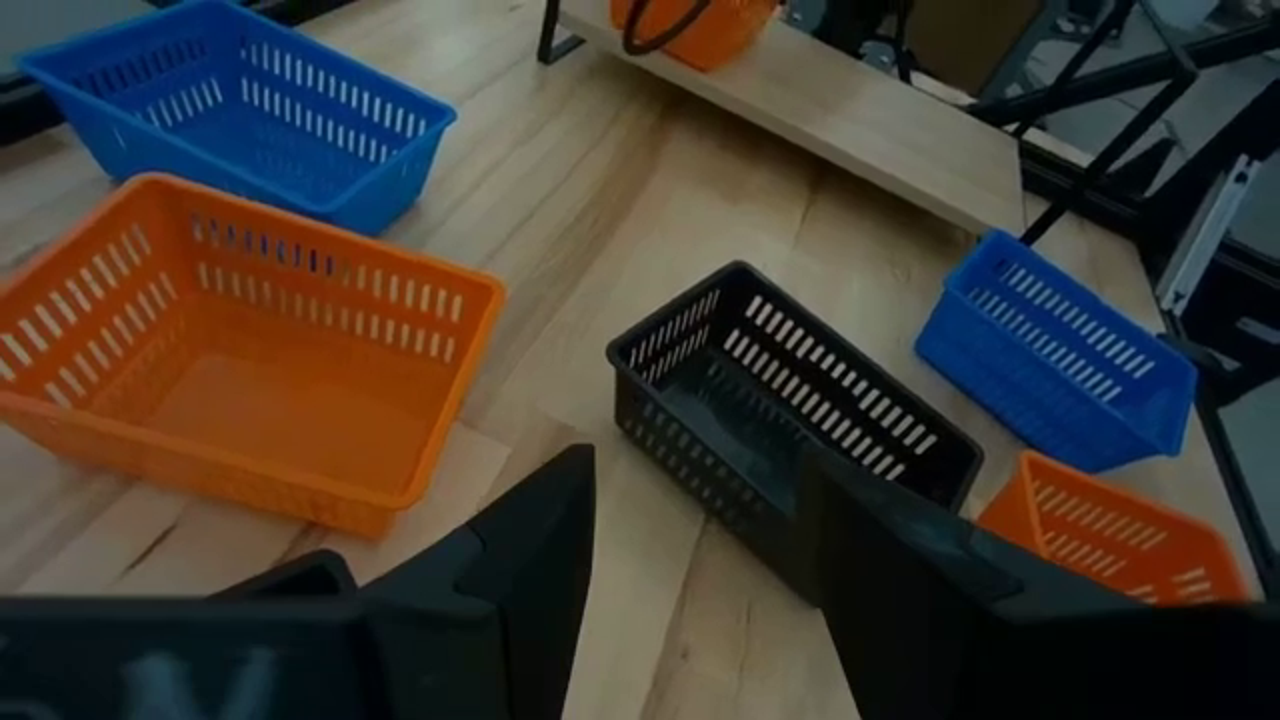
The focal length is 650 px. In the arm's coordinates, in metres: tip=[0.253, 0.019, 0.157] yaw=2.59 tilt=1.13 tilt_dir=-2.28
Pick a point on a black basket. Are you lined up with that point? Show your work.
Black basket: at (791, 411)
Going straight down, the gripper lands: below the image
Error right in the image ≈ 0.123 m
Error up in the image ≈ 0.166 m
Image right, in the arm's axes = (cos(yaw), sin(yaw)) = (cos(2.59), sin(2.59)) = (-0.852, 0.524)
Image up, in the arm's axes = (-sin(yaw), cos(yaw)) = (-0.524, -0.852)
Move = error right × image right + error up × image up = 0.123 × (-0.852, 0.524) + 0.166 × (-0.524, -0.852) = (-0.192, -0.077) m
Goal = tip + move = (0.253, 0.019) + (-0.192, -0.077) = (0.061, -0.058) m
Distance to move = √((-0.192)² + (-0.077)²) = 0.207 m
Lined up (within 0.02 m)? 0.207 ≥ 0.02, so no
